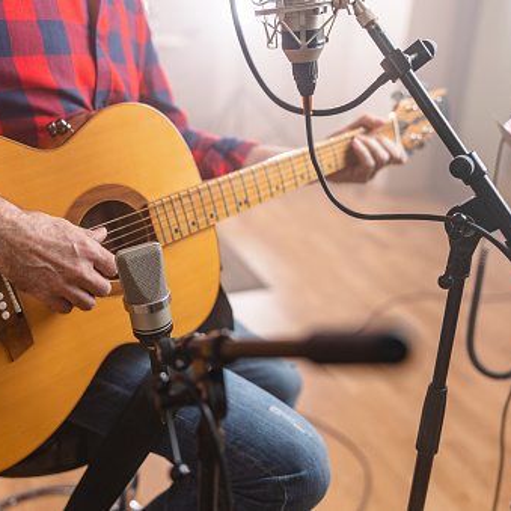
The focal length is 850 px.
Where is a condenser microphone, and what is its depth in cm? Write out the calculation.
Position in the image: (145, 291)
Edges: (137, 246), (151, 345)
Apparent size = √((151 − 137)² + (345 − 246)²) = 100 px
True size ≈ 11.1 cm
Distance = focal length × true size / apparent size = 850 × 11.1 / 100 = 94.3 cm
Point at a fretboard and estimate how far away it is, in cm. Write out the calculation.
Position in the image: (247, 189)
Edges: (154, 225), (392, 128)
Apparent size = √((392 − 154)² + (225 − 128)²) = 257 px
True size ≈ 42.7 cm
Distance = focal length × true size / apparent size = 850 × 42.7 / 257 = 141.2 cm
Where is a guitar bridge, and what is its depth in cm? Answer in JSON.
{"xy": [0, 306], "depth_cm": 120.1}
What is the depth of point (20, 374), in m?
1.231
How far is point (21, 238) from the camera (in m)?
1.173
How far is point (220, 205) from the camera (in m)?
1.402
